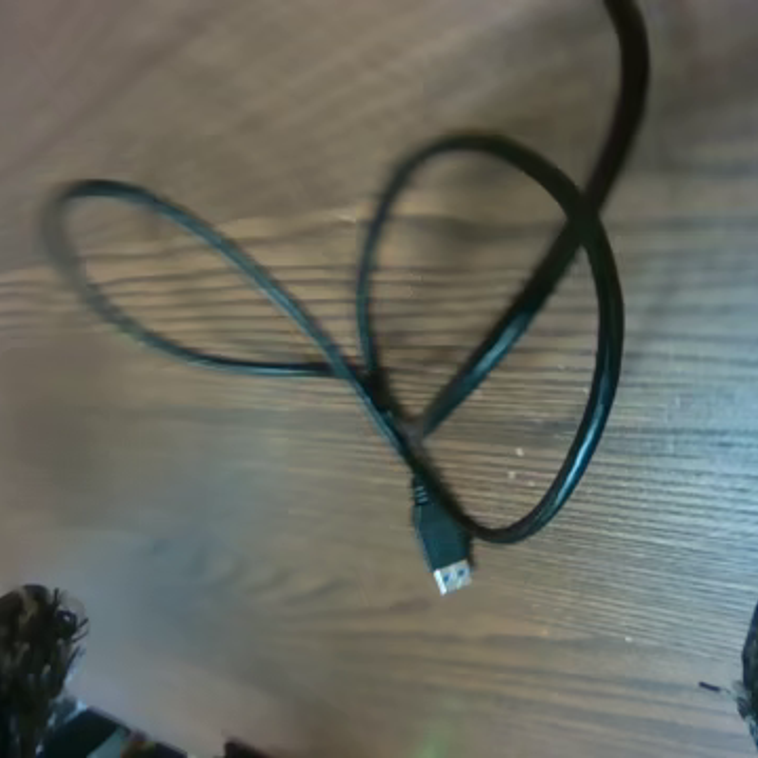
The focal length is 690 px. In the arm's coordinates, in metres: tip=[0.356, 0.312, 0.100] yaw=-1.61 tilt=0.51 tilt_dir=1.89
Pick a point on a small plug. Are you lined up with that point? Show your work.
Small plug: pixel (445, 540)
Where the gripper would land: (616, 300)
Error right in the image ~ -0.043 m
Error up in the image ~ -0.106 m
Image right, in the arm's axes = (cos(yaw), sin(yaw)) = (cos(-1.61), sin(-1.61)) = (-0.039, -0.999)
Image up, in the arm's axes = (-sin(yaw), cos(yaw)) = (0.999, -0.039)
Move = error right * image right + error up * image up = -0.043 * (-0.039, -0.999) + (-0.106) * (0.999, -0.039) = (-0.104, 0.047) m
New position = tip + move = (0.356, 0.312) + (-0.104, 0.047) = (0.252, 0.359) m
Distance to move = sqrt((-0.104)**2 + 0.047**2) = 0.114 m
Lined up (within 0.02 m)? 0.114 >= 0.02, so no
